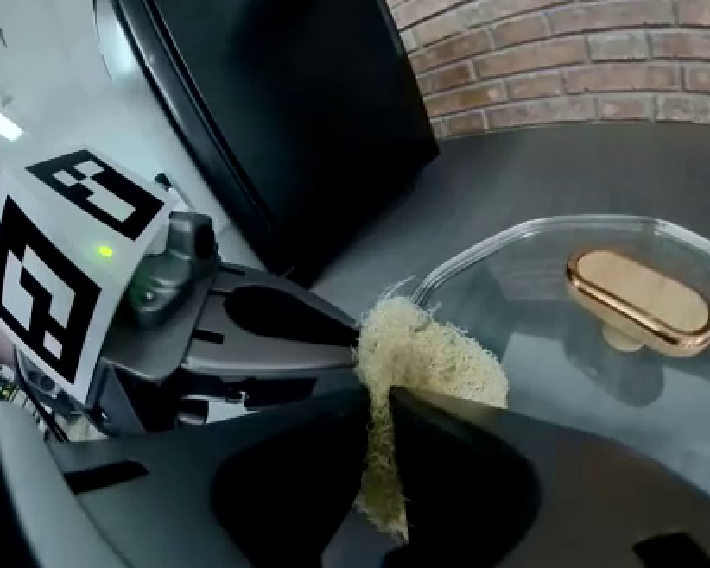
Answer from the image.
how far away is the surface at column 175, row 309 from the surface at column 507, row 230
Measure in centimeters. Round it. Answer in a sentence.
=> Measured point to point, the surface at column 507, row 230 and the surface at column 175, row 309 are 27 centimeters apart.
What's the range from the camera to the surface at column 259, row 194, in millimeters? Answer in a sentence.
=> In camera coordinates, the surface at column 259, row 194 has a depth of 274 millimeters.
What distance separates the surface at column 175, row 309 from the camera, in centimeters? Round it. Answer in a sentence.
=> In camera coordinates, the surface at column 175, row 309 has a depth of 10 centimeters.
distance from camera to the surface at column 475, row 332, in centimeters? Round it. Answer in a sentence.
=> In this image, the depth of the surface at column 475, row 332 is roughly 18 centimeters.
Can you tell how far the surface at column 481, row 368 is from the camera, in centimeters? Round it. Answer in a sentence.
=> The surface at column 481, row 368 appears at a camera distance of 11 centimeters.
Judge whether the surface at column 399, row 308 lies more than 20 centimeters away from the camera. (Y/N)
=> N
